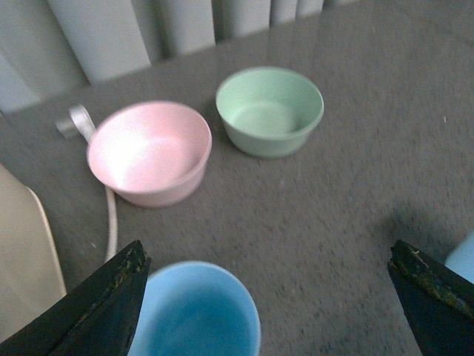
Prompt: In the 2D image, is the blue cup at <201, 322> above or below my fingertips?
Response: Below.

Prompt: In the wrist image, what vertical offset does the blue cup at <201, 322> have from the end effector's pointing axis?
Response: Down by 0.13 m.

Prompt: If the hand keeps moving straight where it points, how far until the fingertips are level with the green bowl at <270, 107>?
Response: ~0.31 m.

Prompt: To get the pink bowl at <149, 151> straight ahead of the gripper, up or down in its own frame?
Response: Down.

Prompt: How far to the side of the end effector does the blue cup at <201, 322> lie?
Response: Left by 0.04 m.

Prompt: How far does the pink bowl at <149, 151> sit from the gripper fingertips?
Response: ~0.27 m.

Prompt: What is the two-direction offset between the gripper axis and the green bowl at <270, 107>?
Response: Right by 0.04 m, down by 0.04 m.

